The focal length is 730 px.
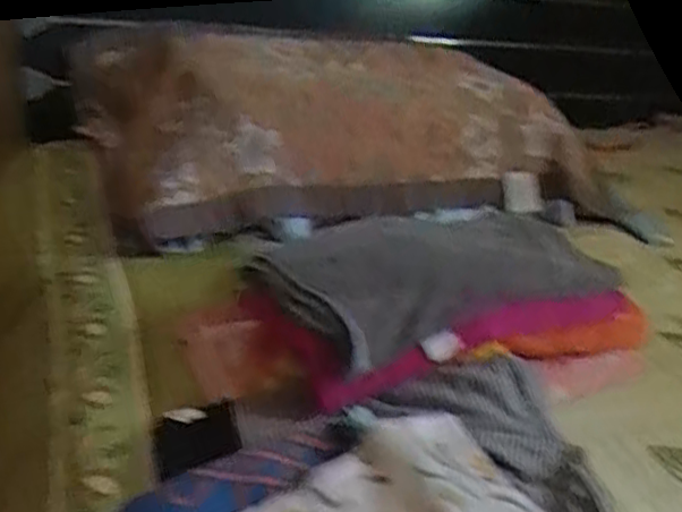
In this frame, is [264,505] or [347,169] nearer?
[264,505]

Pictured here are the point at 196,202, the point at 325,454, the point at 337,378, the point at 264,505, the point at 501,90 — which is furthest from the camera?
the point at 501,90

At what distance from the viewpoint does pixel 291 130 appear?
833 mm

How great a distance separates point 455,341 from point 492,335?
34 mm

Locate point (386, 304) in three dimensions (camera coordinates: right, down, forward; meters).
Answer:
(0.036, 0.037, 0.569)

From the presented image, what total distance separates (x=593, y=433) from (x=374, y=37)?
741mm

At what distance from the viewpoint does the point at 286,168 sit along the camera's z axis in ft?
2.831

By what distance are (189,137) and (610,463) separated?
0.511 m

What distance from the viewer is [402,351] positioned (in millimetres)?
567

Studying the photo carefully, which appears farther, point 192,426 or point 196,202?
point 196,202

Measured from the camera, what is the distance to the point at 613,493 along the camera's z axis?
517 millimetres

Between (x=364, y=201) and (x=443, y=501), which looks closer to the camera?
(x=443, y=501)

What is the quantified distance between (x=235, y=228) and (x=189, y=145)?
114mm

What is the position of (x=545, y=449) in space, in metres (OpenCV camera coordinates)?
(0.155, 0.146, 0.552)

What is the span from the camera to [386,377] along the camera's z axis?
555 millimetres

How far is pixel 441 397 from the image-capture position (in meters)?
0.566

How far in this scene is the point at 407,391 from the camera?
1.848ft

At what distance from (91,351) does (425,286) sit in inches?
12.29

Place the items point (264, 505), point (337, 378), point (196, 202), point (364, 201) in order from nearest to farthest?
point (264, 505) → point (337, 378) → point (196, 202) → point (364, 201)

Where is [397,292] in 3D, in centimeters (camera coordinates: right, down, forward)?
(4.4, 2.9, 57.2)

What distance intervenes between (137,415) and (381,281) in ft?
0.712

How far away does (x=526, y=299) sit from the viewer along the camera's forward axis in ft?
1.974

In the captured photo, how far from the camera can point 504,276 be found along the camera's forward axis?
604 millimetres
